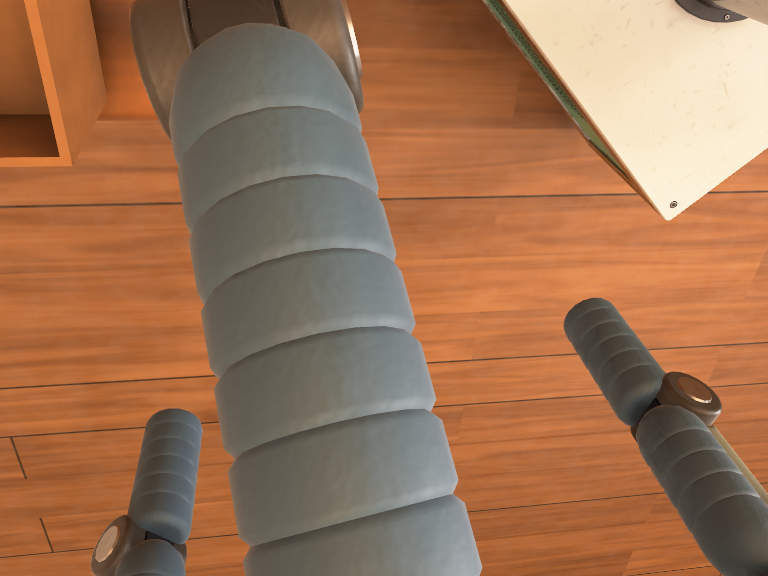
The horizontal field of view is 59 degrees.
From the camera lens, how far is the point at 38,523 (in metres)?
1.522

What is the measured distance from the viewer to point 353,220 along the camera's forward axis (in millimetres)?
49

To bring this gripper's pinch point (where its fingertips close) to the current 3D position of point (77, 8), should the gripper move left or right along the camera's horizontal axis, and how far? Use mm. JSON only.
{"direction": "left", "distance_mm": 92}

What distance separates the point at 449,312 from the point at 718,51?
708 mm

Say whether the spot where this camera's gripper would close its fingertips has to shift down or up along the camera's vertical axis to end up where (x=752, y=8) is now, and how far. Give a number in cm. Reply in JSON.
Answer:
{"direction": "up", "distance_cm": 26.0}

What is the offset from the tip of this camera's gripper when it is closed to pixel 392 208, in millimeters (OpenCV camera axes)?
(23, -138, 1028)

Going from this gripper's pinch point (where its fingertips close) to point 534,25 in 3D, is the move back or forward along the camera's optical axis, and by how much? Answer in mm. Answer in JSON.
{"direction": "forward", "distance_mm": 560}

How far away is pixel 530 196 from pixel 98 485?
111.0cm

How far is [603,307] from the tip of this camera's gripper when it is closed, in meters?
0.071

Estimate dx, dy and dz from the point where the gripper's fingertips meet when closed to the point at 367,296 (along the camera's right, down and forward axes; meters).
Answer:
(0.007, 0.005, -0.129)

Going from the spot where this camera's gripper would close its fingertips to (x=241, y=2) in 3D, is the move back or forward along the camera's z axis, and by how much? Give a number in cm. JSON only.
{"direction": "back", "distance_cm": 12.0}

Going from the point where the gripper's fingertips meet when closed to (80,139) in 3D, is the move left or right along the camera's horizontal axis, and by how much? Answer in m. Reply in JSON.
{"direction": "left", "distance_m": 0.090}

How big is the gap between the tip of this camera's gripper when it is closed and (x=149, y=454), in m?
0.072

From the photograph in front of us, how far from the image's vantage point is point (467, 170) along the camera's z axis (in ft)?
3.883

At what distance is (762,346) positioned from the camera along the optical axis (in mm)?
1562

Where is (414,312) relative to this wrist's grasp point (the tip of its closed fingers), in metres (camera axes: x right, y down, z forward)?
(0.069, 0.053, 1.170)

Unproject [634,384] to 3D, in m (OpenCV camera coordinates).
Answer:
(0.061, 0.023, 0.164)

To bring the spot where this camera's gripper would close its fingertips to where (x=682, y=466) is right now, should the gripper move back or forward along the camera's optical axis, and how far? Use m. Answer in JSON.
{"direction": "back", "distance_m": 0.031}

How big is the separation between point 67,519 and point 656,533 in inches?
61.96

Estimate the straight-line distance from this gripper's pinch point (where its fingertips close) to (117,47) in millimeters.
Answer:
149
